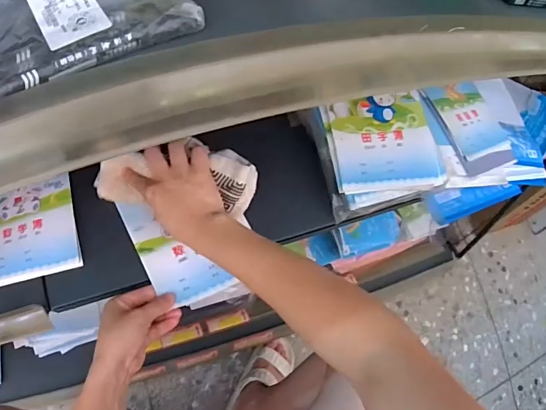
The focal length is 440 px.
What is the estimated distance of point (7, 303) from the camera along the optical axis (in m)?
0.45

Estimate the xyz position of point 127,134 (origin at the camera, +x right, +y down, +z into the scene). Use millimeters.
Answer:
(-80, -41, 237)

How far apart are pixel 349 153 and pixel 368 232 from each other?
1.582 feet

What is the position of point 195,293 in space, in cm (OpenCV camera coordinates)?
(-9.2, 10.5, 51.1)

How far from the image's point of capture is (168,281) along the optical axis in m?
0.51

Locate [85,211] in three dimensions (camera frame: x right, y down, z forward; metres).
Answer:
(-0.240, 0.006, 0.530)

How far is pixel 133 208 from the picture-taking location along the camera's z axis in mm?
540

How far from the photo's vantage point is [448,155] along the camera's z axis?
621mm

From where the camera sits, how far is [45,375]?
80.6 cm

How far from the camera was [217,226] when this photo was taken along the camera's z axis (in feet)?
1.53

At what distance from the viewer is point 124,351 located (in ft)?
1.37

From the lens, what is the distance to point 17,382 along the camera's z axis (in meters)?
0.77

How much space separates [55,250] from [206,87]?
1.187 feet

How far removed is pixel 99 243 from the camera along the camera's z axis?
515 mm
